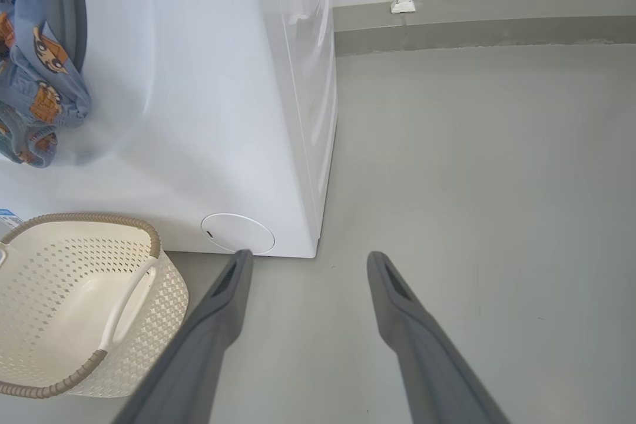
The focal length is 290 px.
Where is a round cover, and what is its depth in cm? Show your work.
Location: (238, 234)
Endpoints: (201, 222), (273, 244)
Apparent size = √((273 - 201)² + (244 - 222)²) = 75 px
True size ≈ 10.5 cm
Depth = focal length · true size / apparent size = 290 · 10.5 / 75 = 40.6 cm
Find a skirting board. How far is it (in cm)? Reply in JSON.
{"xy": [483, 36], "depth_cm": 79.8}
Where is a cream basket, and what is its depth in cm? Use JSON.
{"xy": [99, 217], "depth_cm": 40.8}
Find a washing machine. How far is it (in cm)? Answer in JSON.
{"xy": [207, 117], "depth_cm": 26.0}
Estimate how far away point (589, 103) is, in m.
0.59
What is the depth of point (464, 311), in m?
0.37
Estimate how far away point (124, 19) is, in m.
0.22
